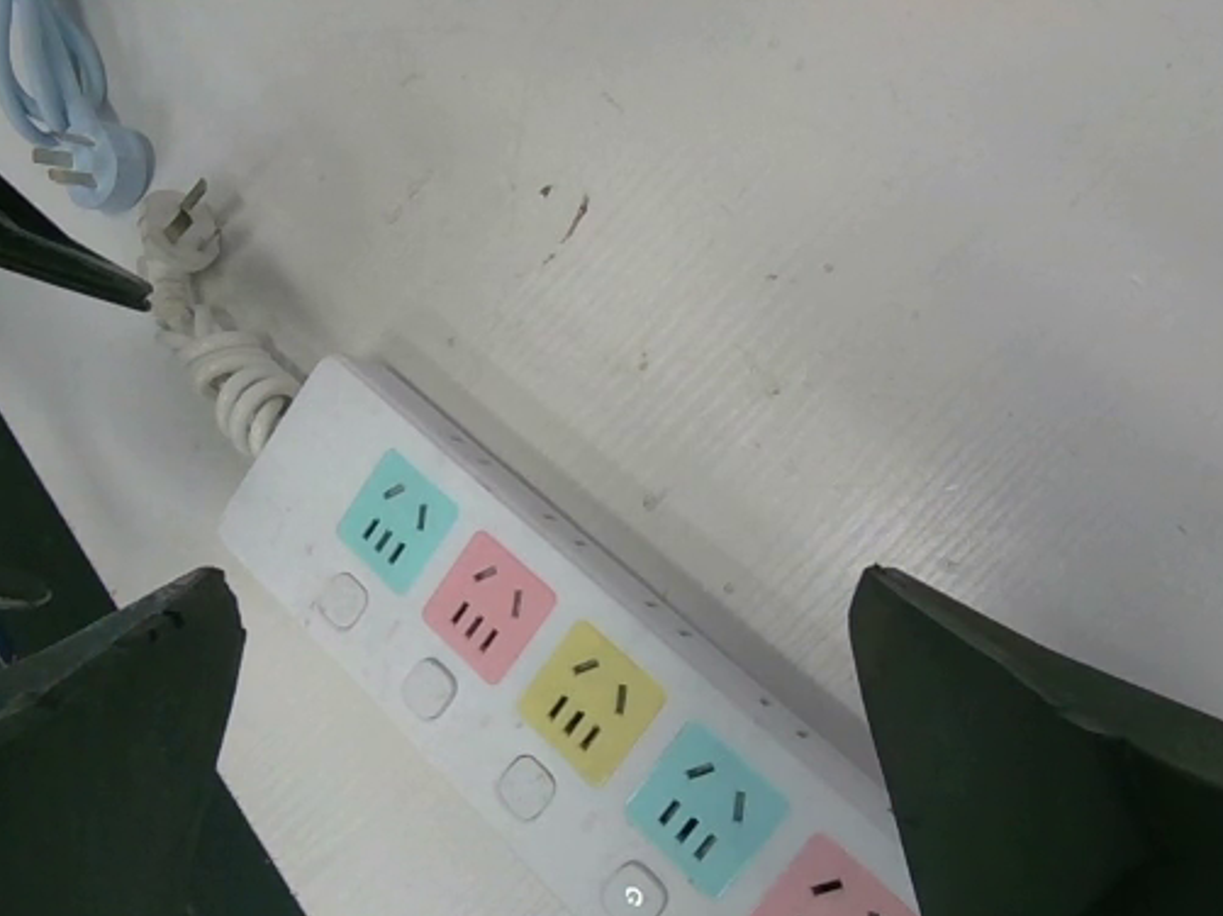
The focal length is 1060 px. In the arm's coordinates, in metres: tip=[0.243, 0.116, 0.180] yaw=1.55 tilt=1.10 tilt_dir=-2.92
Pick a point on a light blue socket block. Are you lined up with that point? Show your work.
Light blue socket block: pixel (710, 814)
Where the gripper would land if lowered straight down: (801, 614)
Gap right in the picture ≈ -0.020 m
Gap up in the picture ≈ -0.051 m
Picture right, in the arm's axes = (cos(yaw), sin(yaw)) = (cos(1.55), sin(1.55)) = (0.021, 1.000)
Picture up, in the arm's axes = (-sin(yaw), cos(yaw)) = (-1.000, 0.021)
Move = gap right × picture right + gap up × picture up = -0.020 × (0.021, 1.000) + (-0.051) × (-1.000, 0.021) = (0.051, -0.021) m
Goal = tip + move = (0.243, 0.116) + (0.051, -0.021) = (0.294, 0.095) m
Distance to move = √(0.051² + (-0.021)²) = 0.055 m
Lined up (within 0.02 m)? 0.055 ≥ 0.02, so no
